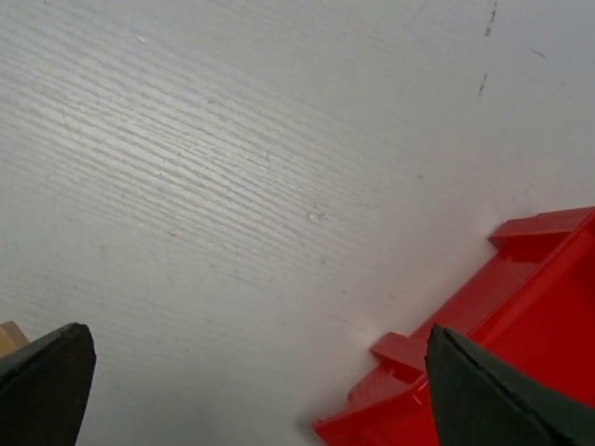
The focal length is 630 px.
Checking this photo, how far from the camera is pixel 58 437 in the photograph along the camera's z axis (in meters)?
0.12

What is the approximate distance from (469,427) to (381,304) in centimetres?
21.1

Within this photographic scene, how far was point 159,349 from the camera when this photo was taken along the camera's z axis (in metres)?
0.30

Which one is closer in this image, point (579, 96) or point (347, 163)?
point (347, 163)

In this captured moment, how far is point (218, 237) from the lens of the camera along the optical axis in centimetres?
31.0

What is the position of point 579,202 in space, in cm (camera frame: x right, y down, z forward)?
(15.8, -1.1, 35.3)

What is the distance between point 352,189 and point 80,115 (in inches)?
5.43

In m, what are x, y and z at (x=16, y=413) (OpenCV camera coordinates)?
(-0.049, 0.033, 0.105)

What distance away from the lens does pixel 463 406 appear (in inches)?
4.69

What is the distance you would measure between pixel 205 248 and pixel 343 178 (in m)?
0.08

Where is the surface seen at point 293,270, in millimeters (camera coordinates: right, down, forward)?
(-2, 24, 317)

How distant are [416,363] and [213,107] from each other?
0.512 feet

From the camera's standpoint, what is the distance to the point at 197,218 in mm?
308

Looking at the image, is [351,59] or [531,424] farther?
[351,59]

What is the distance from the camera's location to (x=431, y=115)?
337 mm

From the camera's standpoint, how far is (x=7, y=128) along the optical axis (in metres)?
0.29

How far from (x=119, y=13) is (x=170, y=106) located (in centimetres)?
5.0

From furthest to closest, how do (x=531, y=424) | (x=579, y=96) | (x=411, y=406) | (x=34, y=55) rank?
(x=579, y=96) > (x=34, y=55) > (x=411, y=406) > (x=531, y=424)

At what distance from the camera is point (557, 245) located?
0.919ft

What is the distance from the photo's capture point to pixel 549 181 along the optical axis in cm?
35.0

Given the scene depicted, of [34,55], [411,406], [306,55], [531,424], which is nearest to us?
[531,424]

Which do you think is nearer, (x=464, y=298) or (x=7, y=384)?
(x=7, y=384)

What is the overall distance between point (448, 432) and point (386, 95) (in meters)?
0.23
